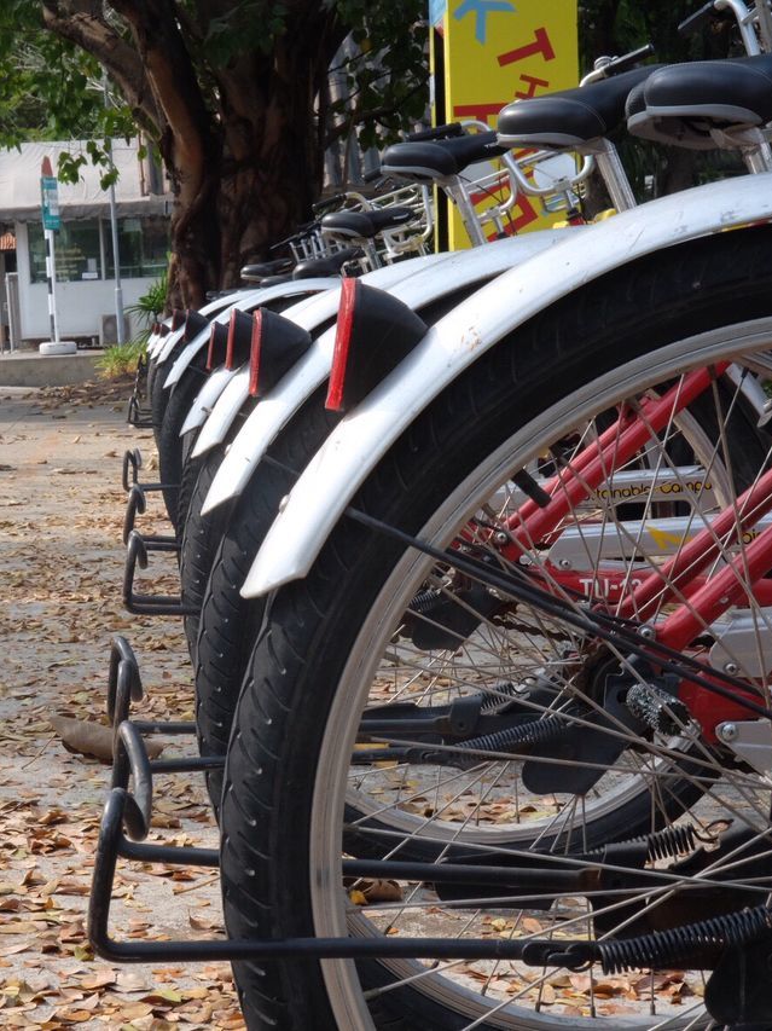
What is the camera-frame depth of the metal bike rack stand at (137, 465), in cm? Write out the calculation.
Edges: (122, 485), (175, 485)
Actual size across the view ≈ 18.0 cm
Size in the image = 175 - 122 = 53 px
Focal length ≈ 1770 px
Depth = focal length × actual size / size in the image = 1770 × 18.0 / 53 = 601.1 cm
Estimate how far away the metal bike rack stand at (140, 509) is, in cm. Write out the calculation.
Edges: (150, 488), (150, 550)
Actual size across the view ≈ 16.4 cm
Size in the image = 550 - 488 = 62 px
Depth = focal length × actual size / size in the image = 1770 × 16.4 / 62 = 468.2 cm
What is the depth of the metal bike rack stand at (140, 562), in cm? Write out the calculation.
Edges: (155, 535), (155, 616)
Actual size across the view ≈ 17.0 cm
Size in the image = 616 - 535 = 81 px
Depth = focal length × actual size / size in the image = 1770 × 17.0 / 81 = 371.5 cm
